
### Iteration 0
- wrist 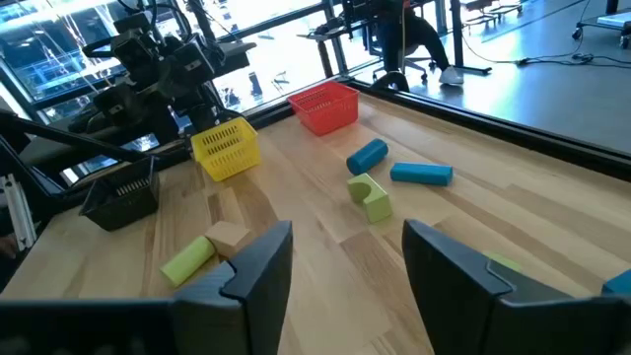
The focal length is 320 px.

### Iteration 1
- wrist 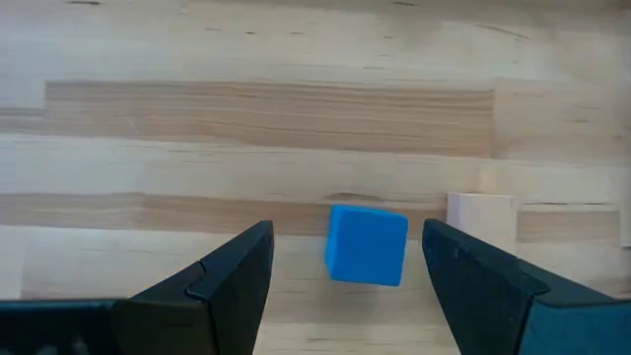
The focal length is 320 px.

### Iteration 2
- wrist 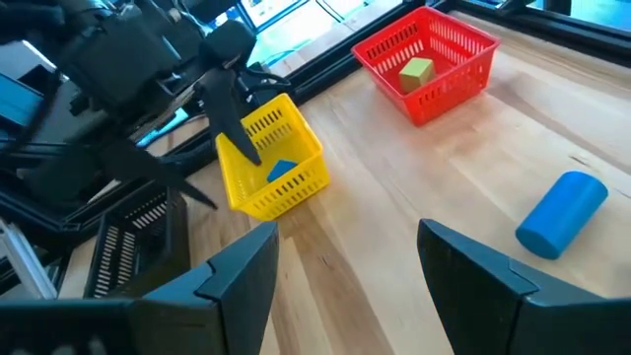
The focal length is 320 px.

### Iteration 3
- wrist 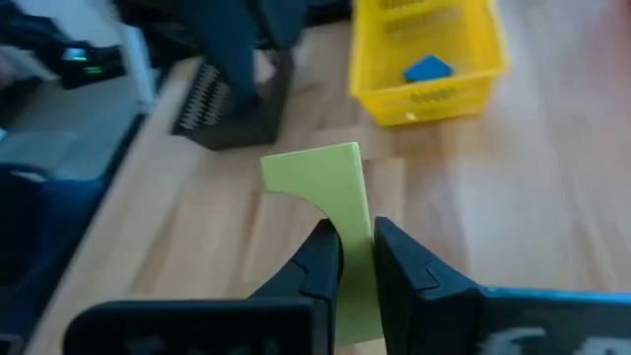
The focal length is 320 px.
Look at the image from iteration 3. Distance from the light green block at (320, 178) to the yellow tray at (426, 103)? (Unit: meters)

0.196 meters

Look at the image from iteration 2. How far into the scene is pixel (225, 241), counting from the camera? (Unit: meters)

0.388 meters

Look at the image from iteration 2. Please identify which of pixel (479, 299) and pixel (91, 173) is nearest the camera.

pixel (479, 299)

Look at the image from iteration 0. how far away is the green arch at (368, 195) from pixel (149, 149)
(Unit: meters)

0.693 meters

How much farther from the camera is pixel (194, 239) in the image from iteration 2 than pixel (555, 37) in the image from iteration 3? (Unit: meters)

0.129 meters

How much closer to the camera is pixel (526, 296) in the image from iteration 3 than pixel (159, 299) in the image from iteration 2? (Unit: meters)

0.021 meters

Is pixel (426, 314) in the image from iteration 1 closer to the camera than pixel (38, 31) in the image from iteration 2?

yes

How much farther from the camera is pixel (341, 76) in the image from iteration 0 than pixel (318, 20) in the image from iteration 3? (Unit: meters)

0.439 meters

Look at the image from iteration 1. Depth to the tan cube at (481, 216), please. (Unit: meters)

0.161 meters

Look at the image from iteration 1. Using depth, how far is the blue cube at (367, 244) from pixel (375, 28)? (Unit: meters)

0.113 meters

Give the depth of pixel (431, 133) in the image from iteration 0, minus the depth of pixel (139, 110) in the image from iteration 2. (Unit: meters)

0.300 meters

